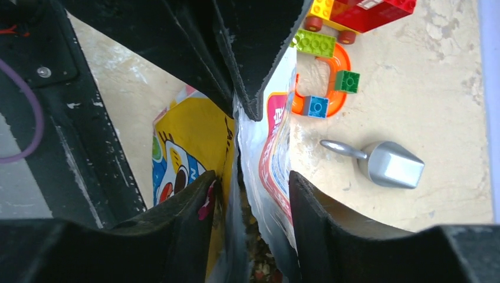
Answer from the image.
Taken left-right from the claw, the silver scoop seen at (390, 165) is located 25.3 cm to the right.
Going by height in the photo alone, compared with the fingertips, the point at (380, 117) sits higher.
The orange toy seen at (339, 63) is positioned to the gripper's right.
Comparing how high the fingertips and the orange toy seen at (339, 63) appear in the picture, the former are lower.
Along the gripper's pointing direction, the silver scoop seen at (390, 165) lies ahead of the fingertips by 21.3 cm.
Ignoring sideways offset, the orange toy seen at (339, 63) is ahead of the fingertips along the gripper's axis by 30.4 cm.
